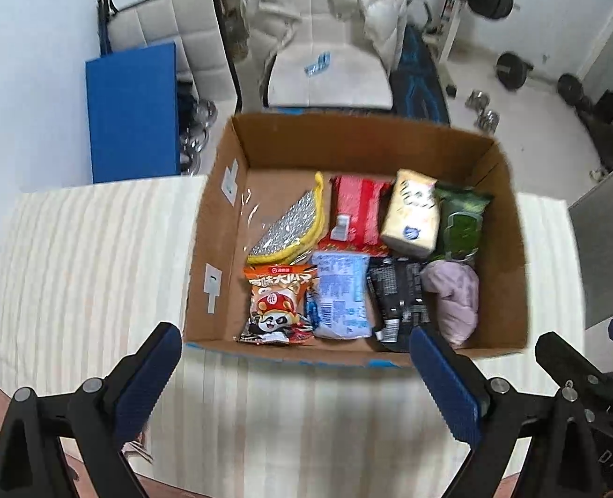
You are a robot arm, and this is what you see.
What's the distance to the point at (345, 236) from the camera position? A rough figure will do.
14 inches.
Please tell me the depth of the point at (260, 461) as seen from the camera. A rough figure will do.
11 inches.
Checking: how far is the point at (269, 337) from my camera right now? A rough figure will do.
12 inches.
